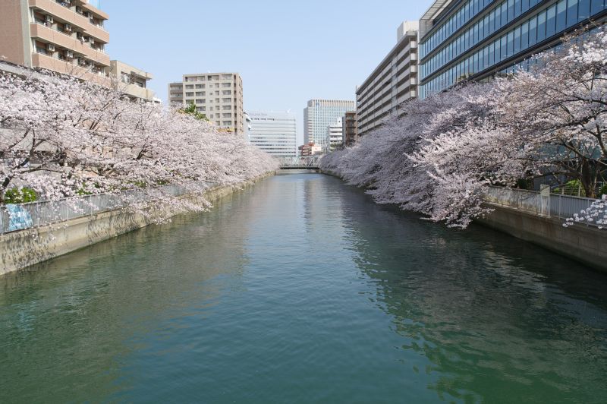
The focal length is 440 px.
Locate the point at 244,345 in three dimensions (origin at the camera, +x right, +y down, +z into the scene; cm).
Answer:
(-144, 351, 1075)

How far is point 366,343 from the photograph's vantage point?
1087cm

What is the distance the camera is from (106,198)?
2441 cm

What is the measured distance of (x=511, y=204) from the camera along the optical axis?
80.1 feet

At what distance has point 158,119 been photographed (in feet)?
100

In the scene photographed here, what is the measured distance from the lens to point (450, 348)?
10.5m

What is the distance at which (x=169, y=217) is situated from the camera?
110 ft

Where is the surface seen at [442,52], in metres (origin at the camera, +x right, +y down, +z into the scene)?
(19.96, -21.37, 62.72)

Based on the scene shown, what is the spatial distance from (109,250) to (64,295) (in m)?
7.50

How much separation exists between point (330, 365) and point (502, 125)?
1831 cm

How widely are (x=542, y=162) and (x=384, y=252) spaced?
27.9 feet

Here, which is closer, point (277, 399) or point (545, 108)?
point (277, 399)

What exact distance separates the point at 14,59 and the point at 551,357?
47.5m

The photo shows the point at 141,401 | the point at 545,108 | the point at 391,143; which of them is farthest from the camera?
the point at 391,143

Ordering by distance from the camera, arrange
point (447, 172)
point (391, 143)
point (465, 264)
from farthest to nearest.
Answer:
point (391, 143)
point (447, 172)
point (465, 264)

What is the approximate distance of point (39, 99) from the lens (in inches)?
652

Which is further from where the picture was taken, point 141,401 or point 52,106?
point 52,106

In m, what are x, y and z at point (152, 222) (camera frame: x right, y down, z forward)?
(-10.83, 1.49, 31.30)

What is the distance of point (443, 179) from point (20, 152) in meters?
21.0

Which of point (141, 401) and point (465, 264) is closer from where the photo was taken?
point (141, 401)

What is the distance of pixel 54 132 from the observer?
57.2 feet

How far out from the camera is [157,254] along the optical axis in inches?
845

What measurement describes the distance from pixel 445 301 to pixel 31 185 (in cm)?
1598
